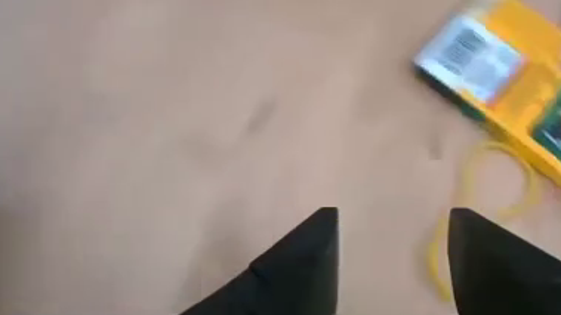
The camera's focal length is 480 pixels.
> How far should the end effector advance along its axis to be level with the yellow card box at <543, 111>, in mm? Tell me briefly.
Estimated 138 millimeters.
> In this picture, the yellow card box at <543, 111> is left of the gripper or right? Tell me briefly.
It's right for the yellow card box at <543, 111>.
